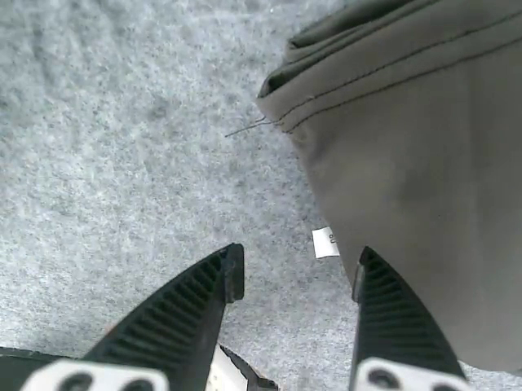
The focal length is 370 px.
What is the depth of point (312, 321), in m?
0.236
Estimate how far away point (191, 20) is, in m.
0.144
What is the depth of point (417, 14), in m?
0.109
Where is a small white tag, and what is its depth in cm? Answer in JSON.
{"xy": [325, 244], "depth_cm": 17.3}
